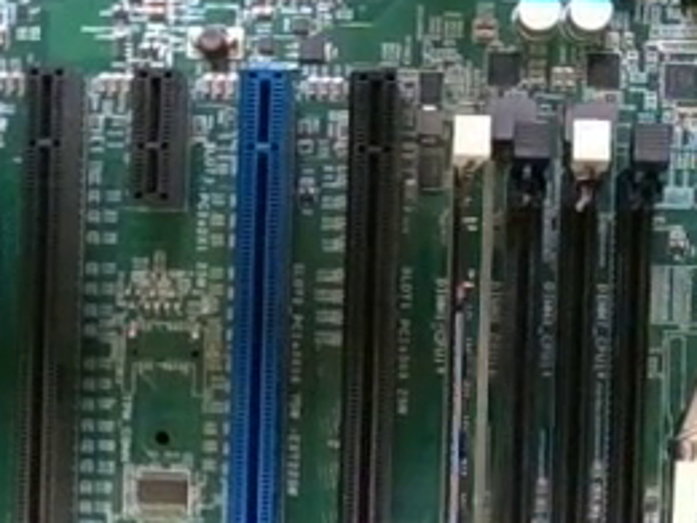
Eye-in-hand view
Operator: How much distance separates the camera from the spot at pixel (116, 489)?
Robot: ~0.205 meters
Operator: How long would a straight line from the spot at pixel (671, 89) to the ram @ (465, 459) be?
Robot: ~0.080 meters
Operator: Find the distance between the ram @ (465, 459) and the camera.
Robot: ~0.198 meters
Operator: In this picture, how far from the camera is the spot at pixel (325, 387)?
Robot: ~0.203 meters
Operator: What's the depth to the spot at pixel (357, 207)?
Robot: ~0.197 meters
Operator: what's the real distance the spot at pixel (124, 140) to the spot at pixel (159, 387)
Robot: ~0.049 meters
